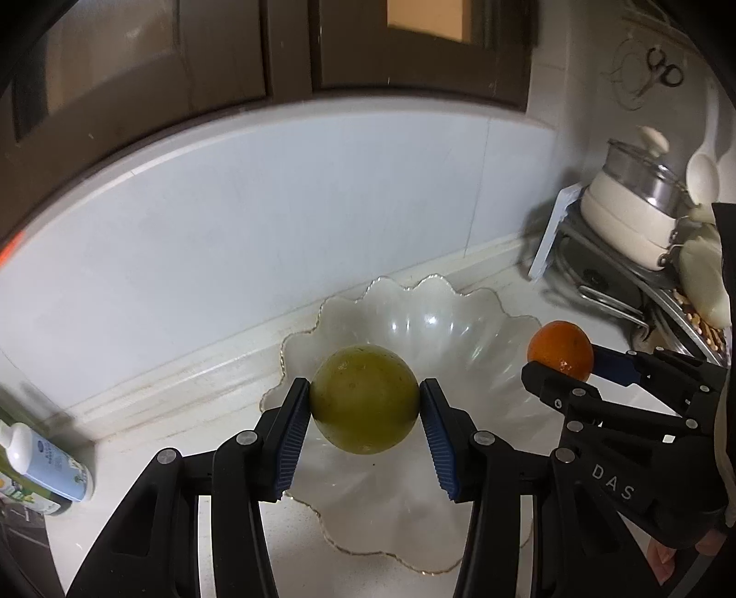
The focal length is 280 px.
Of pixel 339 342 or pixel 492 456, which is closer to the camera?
pixel 492 456

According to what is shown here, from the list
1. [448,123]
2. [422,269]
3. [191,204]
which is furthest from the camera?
[422,269]

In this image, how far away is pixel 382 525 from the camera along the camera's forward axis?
17.2 cm

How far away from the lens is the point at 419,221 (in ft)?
0.97

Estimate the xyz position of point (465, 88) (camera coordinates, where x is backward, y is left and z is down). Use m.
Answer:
(-0.263, -0.130, -0.289)

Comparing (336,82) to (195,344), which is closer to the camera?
(336,82)

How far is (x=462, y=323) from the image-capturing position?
30.5 cm

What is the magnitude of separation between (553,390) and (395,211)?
0.22m

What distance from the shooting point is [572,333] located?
5.23 inches

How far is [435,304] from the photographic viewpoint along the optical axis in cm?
31.0

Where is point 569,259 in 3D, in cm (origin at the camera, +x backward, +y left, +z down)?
(-42.0, -38.0, -9.9)

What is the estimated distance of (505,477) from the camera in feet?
0.18

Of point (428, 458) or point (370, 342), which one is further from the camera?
point (370, 342)

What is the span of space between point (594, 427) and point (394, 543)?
158 mm

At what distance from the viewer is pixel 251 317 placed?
267 millimetres

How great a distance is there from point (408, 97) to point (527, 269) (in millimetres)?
351

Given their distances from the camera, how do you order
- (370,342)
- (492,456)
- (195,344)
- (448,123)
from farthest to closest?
(370,342)
(195,344)
(448,123)
(492,456)

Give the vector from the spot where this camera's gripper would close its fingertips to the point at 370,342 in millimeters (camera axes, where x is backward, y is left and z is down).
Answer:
(-172, -6, -3)

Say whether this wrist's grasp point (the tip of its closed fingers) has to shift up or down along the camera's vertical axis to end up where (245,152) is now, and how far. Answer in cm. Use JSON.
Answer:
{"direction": "up", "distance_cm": 14.7}

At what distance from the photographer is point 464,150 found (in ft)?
0.84

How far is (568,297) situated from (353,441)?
0.47 meters

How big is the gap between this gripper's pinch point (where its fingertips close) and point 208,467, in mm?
81

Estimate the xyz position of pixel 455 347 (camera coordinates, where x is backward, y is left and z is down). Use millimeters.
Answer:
(-307, -102, 39)

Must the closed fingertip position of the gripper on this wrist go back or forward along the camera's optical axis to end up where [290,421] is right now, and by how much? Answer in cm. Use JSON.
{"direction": "back", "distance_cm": 4.6}

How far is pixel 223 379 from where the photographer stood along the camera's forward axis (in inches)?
10.92

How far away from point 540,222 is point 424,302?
33.1 cm
